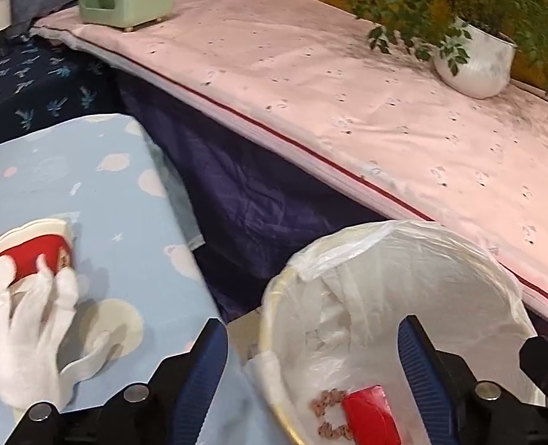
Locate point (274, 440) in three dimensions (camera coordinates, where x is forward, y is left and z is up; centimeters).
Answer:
(19.7, 0.3, -14.0)

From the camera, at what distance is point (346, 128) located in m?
0.403

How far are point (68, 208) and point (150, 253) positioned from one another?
109 mm

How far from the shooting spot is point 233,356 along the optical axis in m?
0.238

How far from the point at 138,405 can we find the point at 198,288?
203 mm

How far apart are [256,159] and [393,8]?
1.204 ft

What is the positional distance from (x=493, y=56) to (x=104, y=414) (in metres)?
0.697

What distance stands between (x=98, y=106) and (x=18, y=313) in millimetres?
680

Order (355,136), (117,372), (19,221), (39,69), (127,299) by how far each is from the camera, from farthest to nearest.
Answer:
(39,69)
(355,136)
(19,221)
(127,299)
(117,372)

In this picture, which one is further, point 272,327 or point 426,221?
point 426,221

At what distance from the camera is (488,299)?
0.295m

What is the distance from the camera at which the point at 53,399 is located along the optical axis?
0.569ft

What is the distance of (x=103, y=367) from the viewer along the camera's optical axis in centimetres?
21.5

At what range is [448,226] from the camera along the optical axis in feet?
1.032

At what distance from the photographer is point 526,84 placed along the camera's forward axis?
0.672 meters

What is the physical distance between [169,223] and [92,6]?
0.575 meters

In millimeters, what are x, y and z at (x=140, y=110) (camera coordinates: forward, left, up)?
(774, 324, 265)

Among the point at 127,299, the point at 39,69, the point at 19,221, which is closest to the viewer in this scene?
the point at 127,299

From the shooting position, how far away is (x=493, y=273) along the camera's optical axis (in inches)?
11.40

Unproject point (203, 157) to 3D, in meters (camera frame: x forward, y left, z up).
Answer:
(0.746, 0.153, 0.139)

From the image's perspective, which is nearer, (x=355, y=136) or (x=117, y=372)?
(x=117, y=372)

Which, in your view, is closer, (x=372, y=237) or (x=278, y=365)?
(x=278, y=365)

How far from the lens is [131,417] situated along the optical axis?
6.8cm
